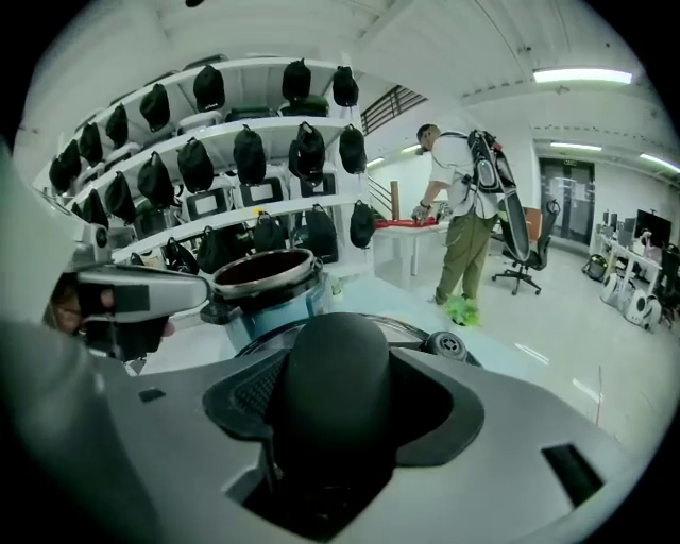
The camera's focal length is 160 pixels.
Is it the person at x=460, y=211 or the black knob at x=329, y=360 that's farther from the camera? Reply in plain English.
It would be the person.
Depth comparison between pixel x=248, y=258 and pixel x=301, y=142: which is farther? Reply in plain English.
Pixel x=301, y=142 lies farther out.
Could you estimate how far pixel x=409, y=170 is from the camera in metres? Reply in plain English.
Roughly 3.774m.
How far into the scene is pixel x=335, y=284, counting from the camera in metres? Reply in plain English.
The camera is 0.543m from pixel x=335, y=284.
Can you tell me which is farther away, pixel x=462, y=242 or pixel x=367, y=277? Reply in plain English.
That's pixel x=462, y=242.
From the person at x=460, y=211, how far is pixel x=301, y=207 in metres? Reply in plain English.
Estimated: 1.003m.
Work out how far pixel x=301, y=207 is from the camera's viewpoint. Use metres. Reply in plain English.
The camera is 0.748m from pixel x=301, y=207.
